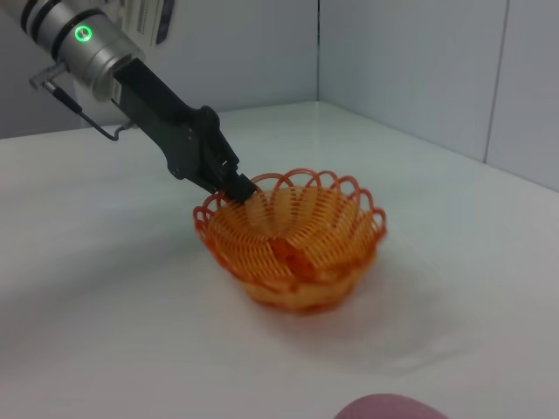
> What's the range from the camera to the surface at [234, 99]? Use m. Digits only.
0.889
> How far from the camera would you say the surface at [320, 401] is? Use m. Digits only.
0.283
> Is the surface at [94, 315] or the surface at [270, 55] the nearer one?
surface at [94, 315]
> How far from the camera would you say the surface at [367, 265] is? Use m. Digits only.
0.368
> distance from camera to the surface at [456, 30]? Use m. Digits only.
0.616
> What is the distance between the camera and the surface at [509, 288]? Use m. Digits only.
0.380
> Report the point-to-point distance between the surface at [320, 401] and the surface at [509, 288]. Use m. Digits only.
0.178
